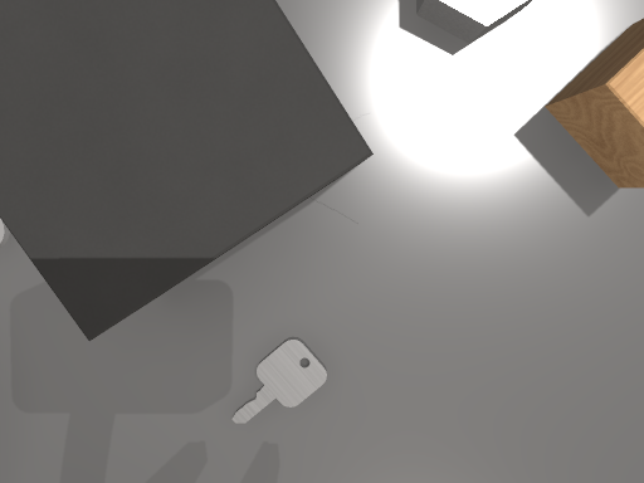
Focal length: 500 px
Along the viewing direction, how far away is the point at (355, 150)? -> The camera is 0.131 m from the point at (355, 150).
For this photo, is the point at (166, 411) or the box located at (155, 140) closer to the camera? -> The box located at (155, 140), by the look of it.
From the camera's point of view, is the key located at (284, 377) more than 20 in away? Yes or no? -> no
